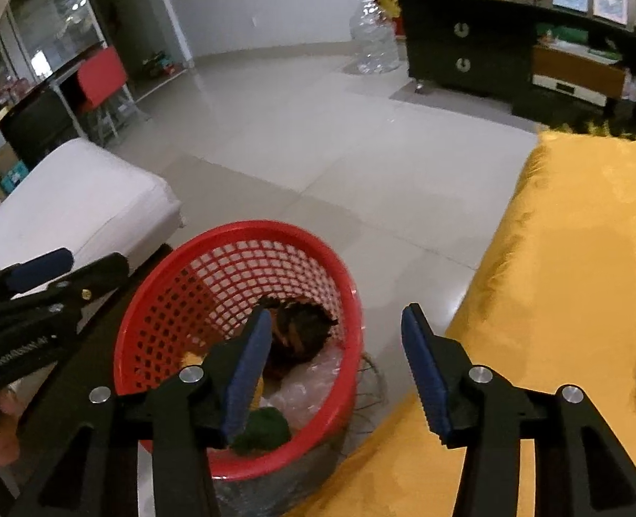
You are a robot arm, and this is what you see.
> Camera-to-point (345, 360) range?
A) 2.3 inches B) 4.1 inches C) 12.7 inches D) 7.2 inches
D)
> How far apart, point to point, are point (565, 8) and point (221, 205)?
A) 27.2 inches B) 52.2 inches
B)
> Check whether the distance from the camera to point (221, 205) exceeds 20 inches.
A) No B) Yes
B)
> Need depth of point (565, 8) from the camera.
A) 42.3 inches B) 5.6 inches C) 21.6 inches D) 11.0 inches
C)
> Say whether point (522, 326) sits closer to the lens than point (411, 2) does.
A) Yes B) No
A)
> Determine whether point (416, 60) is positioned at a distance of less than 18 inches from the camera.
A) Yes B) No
B)
